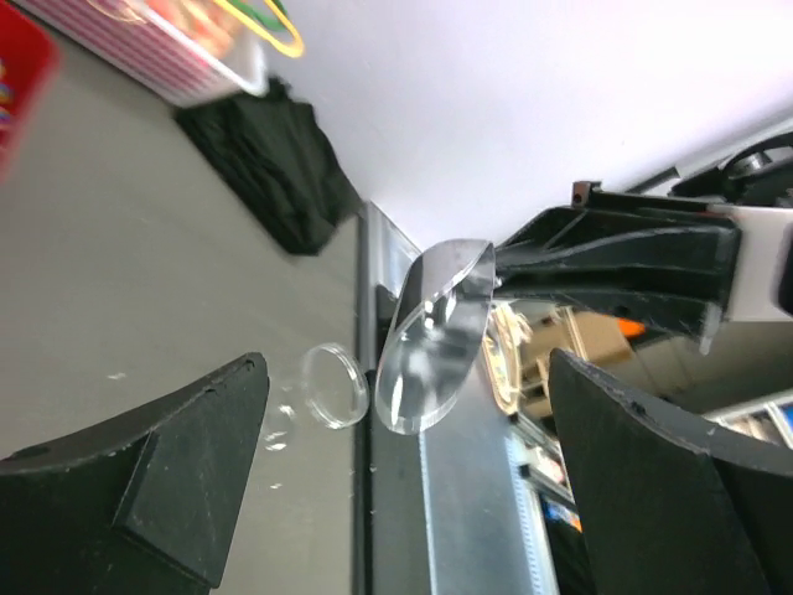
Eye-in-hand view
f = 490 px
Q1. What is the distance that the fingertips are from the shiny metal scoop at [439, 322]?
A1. About 0.048 m.

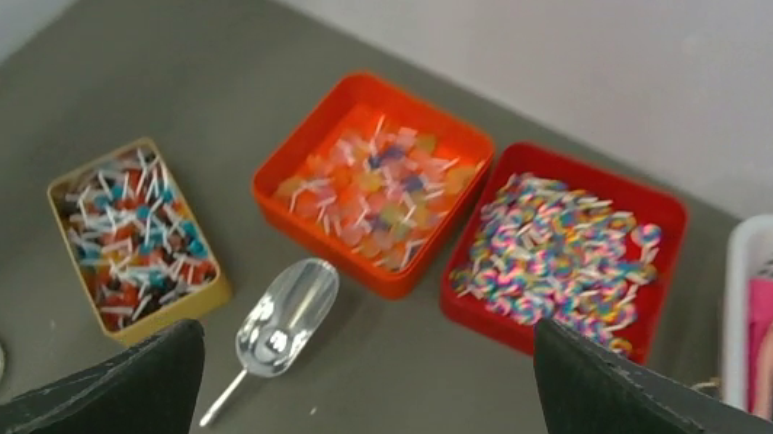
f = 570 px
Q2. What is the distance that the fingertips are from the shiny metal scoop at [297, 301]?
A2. About 0.369 m.

